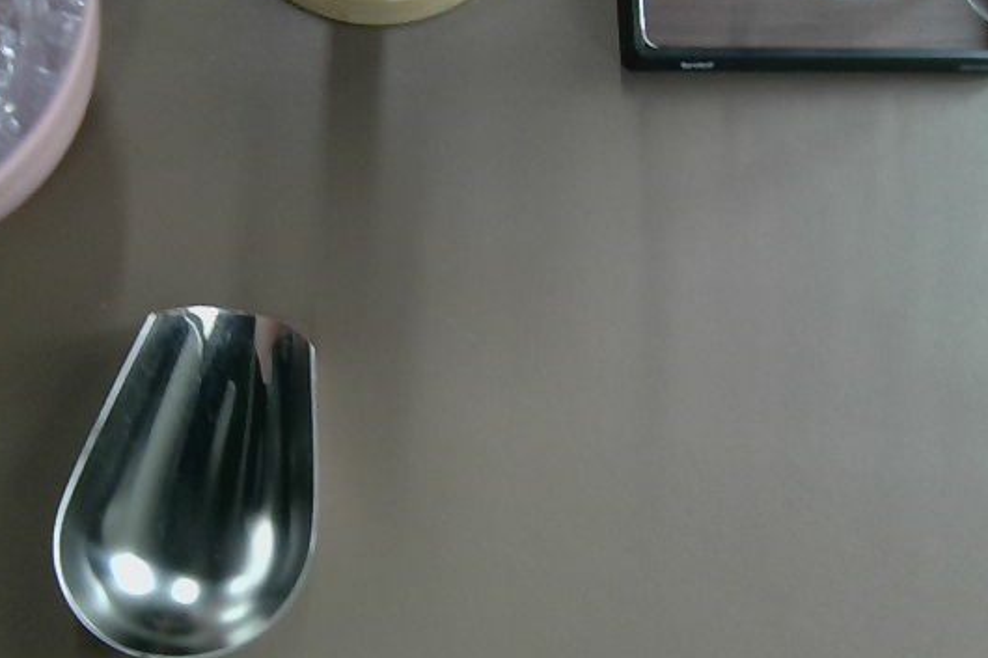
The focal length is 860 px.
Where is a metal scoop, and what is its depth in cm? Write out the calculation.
Pixel: (185, 528)
Opposite edges: (54, 535), (282, 611)
Size in the image = √((282 - 54)² + (611 - 535)²) = 240 px
Real size ≈ 9.5 cm
Depth = focal length × real size / size in the image = 860 × 9.5 / 240 = 34.0 cm
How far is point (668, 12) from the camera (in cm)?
41.8
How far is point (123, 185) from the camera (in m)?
0.38
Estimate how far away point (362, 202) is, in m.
0.39
